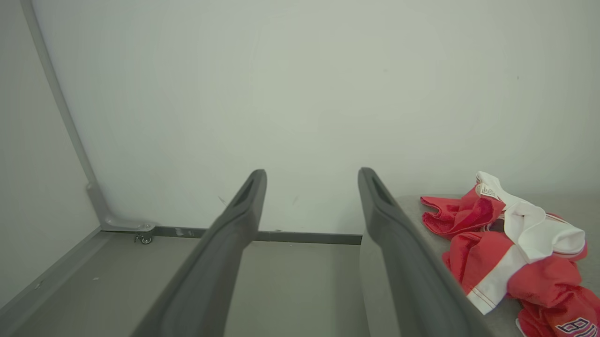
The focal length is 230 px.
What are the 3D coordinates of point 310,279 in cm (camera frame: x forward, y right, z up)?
(79.2, 3.5, -32.1)

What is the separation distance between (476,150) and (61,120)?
136.0 cm

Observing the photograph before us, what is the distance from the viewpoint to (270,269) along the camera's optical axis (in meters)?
0.828

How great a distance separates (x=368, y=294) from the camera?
51.1cm

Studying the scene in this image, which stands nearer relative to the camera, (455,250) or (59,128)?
(455,250)

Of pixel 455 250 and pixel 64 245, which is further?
pixel 64 245

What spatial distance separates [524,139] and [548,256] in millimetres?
588

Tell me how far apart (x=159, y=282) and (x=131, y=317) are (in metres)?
0.125

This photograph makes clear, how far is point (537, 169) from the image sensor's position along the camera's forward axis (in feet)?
2.253

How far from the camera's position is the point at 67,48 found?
0.684 m

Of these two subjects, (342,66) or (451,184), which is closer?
(342,66)

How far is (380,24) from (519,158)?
57.0 centimetres

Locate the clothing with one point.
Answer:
(492, 243)

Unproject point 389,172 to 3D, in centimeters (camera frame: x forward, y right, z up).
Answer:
(75.1, 29.0, 4.4)

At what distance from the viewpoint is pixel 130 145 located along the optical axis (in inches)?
31.81

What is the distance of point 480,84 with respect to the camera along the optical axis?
59.6cm

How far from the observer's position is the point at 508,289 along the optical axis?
267 mm

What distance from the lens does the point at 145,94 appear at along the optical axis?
0.721 m
